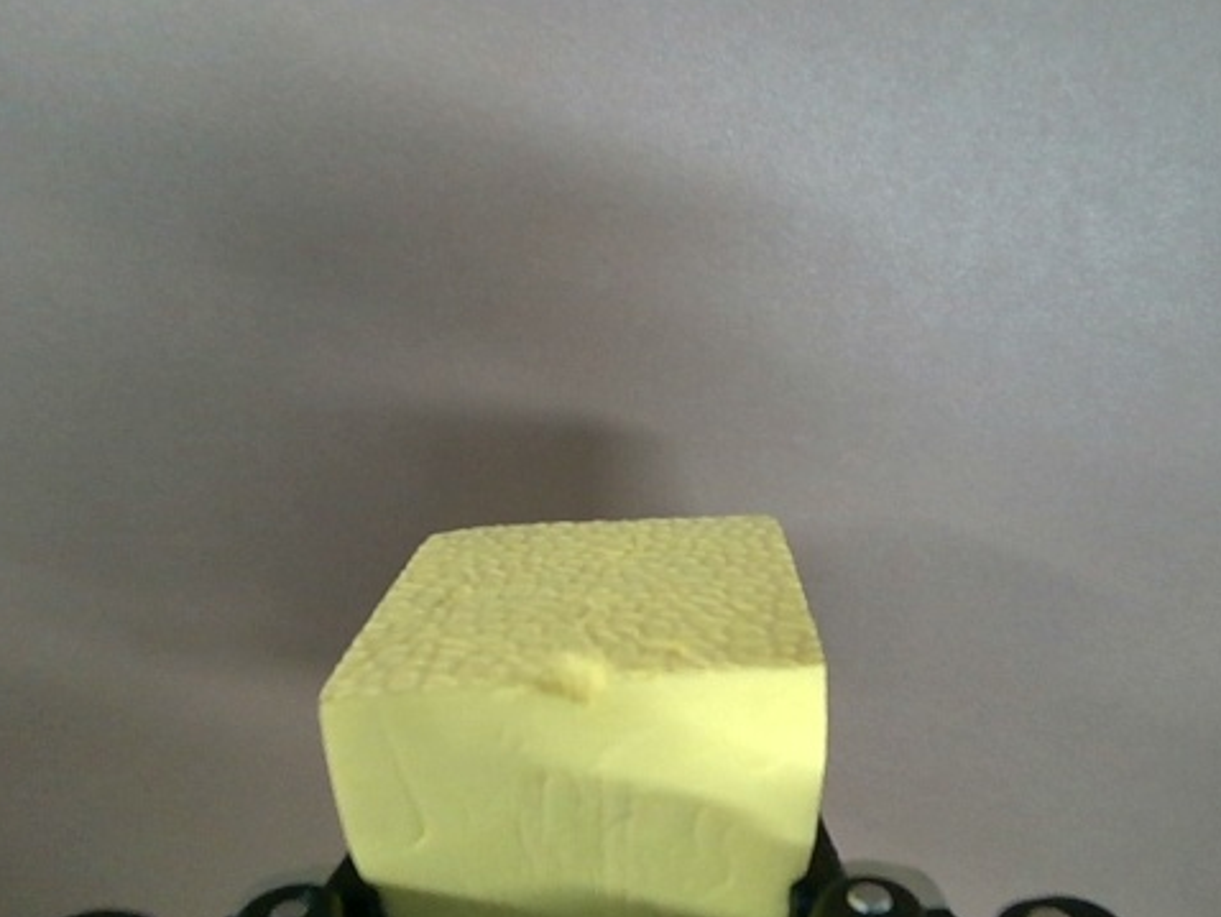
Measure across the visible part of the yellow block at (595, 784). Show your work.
True size: about 5.5 cm
Opposite edges: (333, 784), (821, 784)
Size in the image = 821 - 333 = 488 px
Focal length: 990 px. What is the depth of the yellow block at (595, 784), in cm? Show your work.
Distance = focal length * true size / size in the image = 990 * 5.5 / 488 = 11.2 cm
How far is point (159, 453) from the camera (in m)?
0.233
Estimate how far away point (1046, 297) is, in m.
0.219
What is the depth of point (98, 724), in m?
0.251
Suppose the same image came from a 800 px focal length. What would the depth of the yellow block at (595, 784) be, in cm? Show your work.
Distance = focal length * true size / size in the image = 800 * 5.5 / 488 = 9.0 cm
